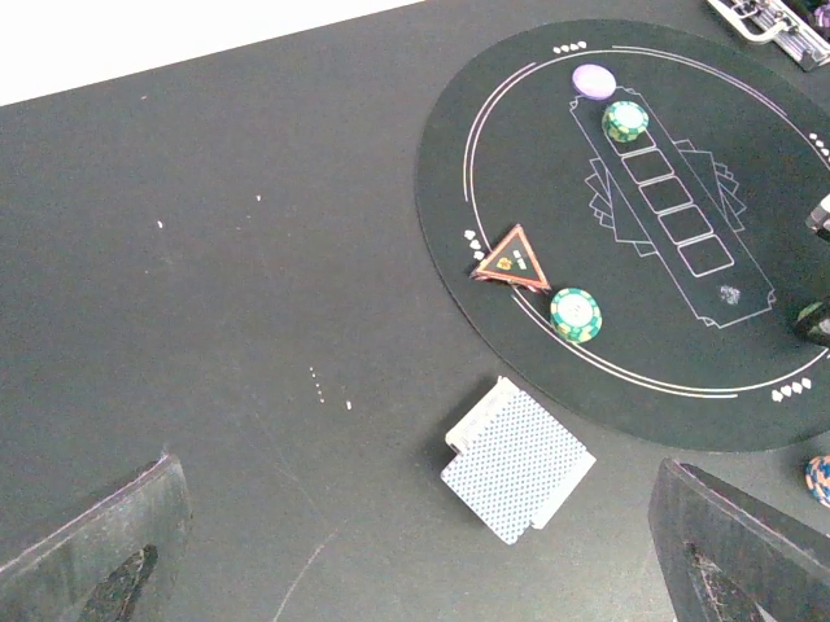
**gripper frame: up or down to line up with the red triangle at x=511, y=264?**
down

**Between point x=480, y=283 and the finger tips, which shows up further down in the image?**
the finger tips

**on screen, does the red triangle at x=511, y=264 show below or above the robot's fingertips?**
above

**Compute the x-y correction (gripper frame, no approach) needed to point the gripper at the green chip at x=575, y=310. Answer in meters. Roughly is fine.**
right 0.12 meters; down 0.10 meters

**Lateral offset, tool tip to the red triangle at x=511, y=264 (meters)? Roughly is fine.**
right 0.08 meters

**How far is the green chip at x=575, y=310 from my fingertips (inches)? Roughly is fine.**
14 inches

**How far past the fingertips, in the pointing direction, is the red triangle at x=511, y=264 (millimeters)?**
338 millimeters

